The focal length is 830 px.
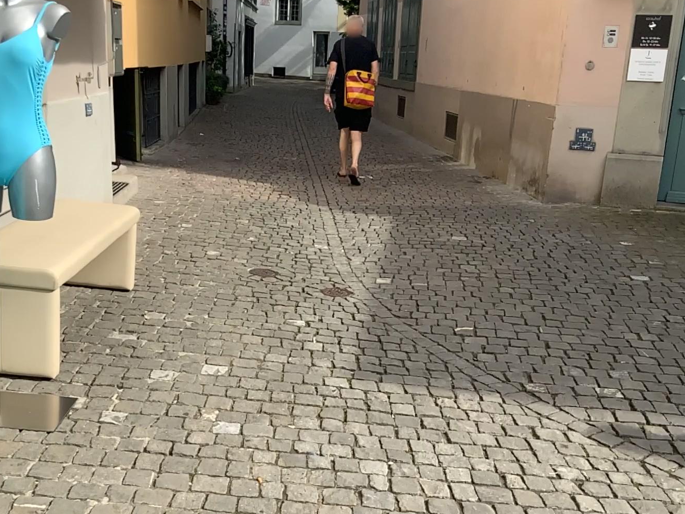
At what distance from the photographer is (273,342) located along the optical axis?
13.4 ft

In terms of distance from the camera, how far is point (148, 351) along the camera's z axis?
3768mm

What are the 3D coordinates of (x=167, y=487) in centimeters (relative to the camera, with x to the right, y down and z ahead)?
(-56, 74, 261)

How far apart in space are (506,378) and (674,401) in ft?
2.39

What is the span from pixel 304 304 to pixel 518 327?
3.94 ft

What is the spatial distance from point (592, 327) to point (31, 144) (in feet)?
10.5

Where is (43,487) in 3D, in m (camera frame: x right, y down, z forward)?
(-0.94, 0.72, 2.52)

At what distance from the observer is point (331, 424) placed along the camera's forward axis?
3.23 meters

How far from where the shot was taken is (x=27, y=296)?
3.25 meters

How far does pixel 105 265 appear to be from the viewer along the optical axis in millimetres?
4365

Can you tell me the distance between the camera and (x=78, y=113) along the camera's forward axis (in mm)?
4847

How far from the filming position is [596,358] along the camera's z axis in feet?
13.9

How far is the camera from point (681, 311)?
507 centimetres

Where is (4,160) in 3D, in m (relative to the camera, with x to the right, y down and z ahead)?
(-1.13, -0.32, 2.73)

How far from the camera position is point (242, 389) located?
11.4 ft
